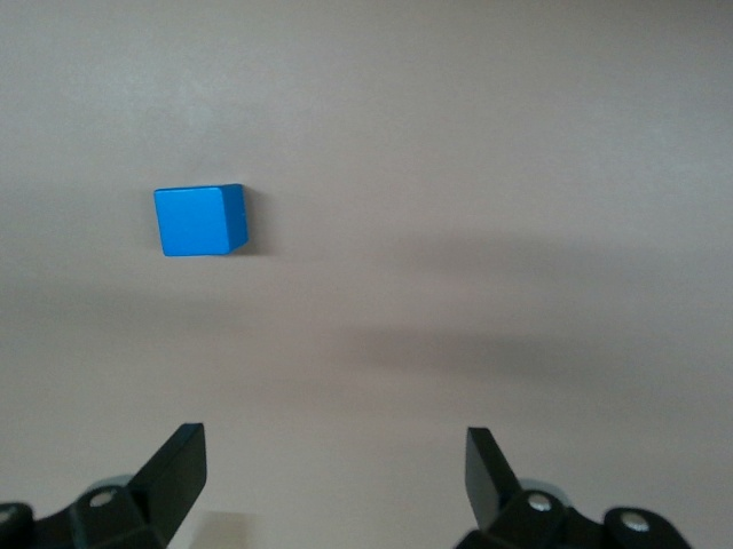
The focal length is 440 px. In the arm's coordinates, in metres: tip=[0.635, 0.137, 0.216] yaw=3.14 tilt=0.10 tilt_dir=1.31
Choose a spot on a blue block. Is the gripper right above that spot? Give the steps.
Blue block: at (202, 220)
Where the gripper would land: (360, 293)
Offset right in the picture ~ -0.108 m
Offset up in the picture ~ 0.068 m
Picture right, in the arm's axes = (cos(yaw), sin(yaw)) = (cos(3.14), sin(3.14)) = (-1.000, 0.002)
Picture up, in the arm's axes = (-sin(yaw), cos(yaw)) = (-0.002, -1.000)
Move = offset right * picture right + offset up * picture up = -0.108 * (-1.000, 0.002) + 0.068 * (-0.002, -1.000) = (0.108, -0.068) m
New position = tip + move = (0.635, 0.137) + (0.108, -0.068) = (0.743, 0.069) m
Distance to move = sqrt(0.108**2 + (-0.068)**2) = 0.128 m
Lined up (within 0.02 m)? 0.128 >= 0.02, so no
